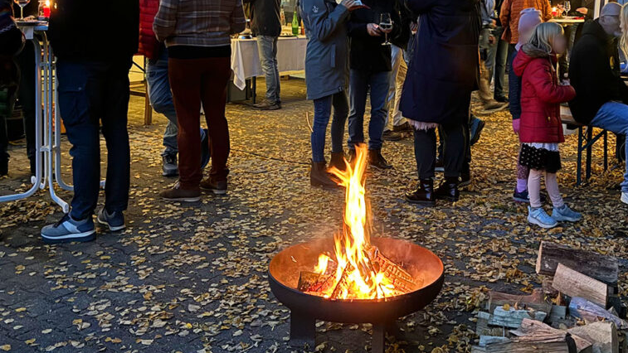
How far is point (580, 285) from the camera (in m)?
3.727
